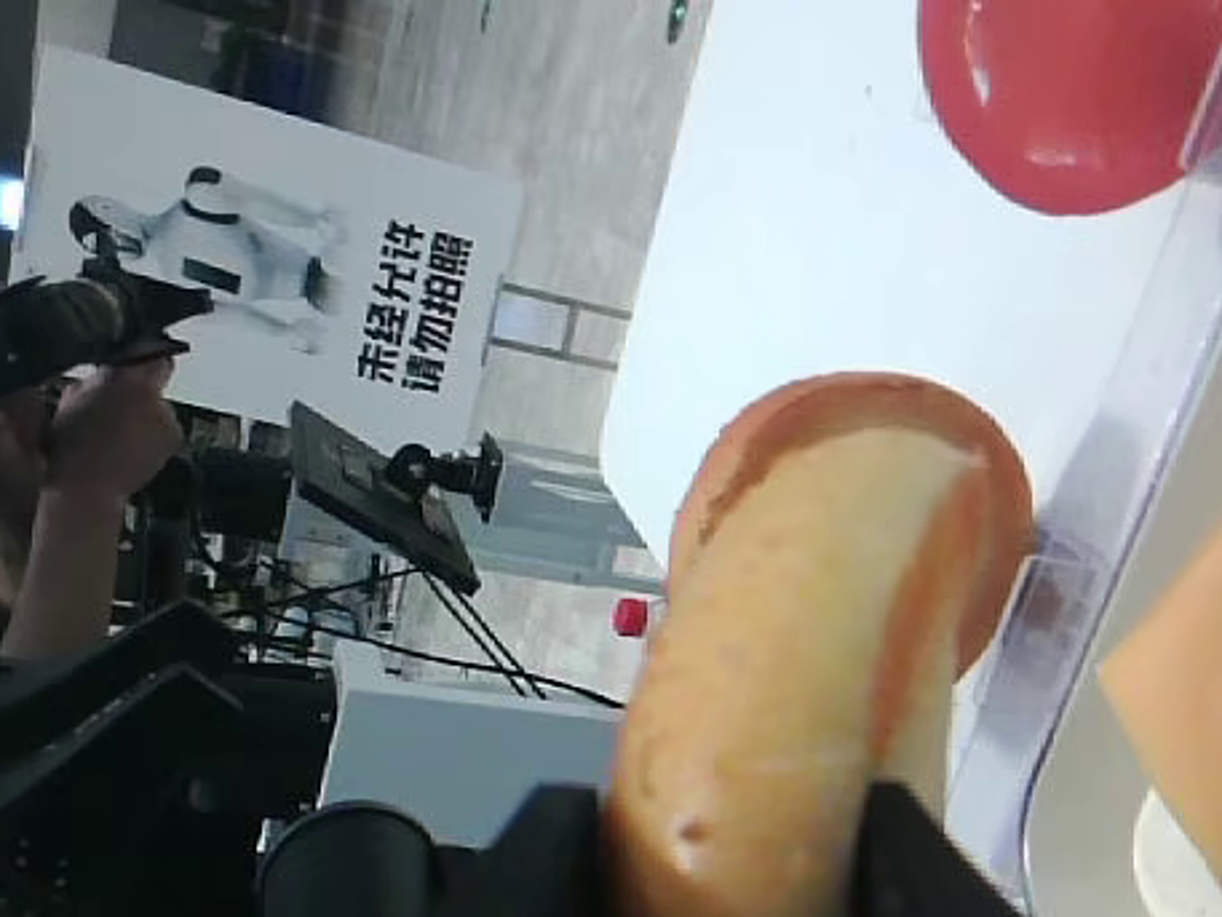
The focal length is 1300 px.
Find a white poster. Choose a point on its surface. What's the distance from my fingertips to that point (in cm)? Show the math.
Where the fingertips would meet: at (716, 866), depth: about 12.2 cm
White poster: at (348, 255), depth: about 300.3 cm
Forward = object depth - fingertip depth = 300.3 - 12.2 = 288.1 cm
Right of the fingertips: about -85.3 cm
Down from the fingertips: about -81.4 cm
Distance = sqrt(forward^2 + right^2 + down^2) = sqrt(288.1^2 + (-85.3)^2 + (-81.4)^2) = 311.3 cm
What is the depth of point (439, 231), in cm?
304.1
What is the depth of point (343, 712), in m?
0.94
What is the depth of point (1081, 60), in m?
0.28
